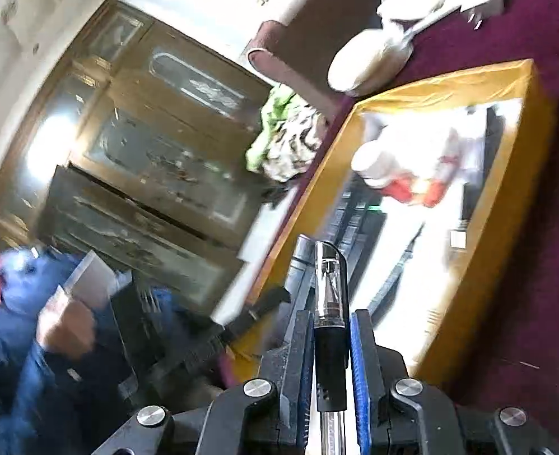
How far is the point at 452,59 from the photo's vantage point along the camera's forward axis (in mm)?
302

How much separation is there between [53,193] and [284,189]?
7.022 ft

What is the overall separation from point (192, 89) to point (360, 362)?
3.39 m

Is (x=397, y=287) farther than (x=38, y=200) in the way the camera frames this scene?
No

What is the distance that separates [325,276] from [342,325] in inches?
0.85

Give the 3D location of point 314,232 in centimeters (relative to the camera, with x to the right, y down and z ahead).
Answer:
(3.7, 0.5, 36.5)

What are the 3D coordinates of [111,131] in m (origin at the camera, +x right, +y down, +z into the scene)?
(-1.573, -0.877, 2.829)

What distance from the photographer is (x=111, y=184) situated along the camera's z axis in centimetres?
286.3

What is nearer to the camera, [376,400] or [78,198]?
[376,400]

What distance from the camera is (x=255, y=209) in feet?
10.94

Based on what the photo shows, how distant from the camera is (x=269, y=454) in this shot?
67 millimetres

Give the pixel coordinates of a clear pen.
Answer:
[328, 270]

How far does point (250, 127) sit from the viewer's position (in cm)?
327.9

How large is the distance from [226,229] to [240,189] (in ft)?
1.29

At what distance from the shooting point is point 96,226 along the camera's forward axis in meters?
2.82

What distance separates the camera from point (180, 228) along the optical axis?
3.10 meters

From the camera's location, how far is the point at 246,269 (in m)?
2.87

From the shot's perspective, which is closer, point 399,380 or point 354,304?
point 399,380
